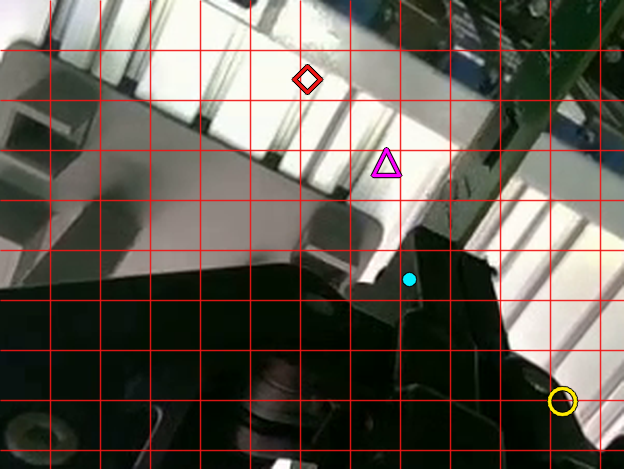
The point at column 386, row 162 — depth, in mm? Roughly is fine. About 431 mm
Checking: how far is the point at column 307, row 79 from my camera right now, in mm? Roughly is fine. About 418 mm
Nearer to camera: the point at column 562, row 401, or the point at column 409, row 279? The point at column 562, row 401
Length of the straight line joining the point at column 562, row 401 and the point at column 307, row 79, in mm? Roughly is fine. About 312 mm
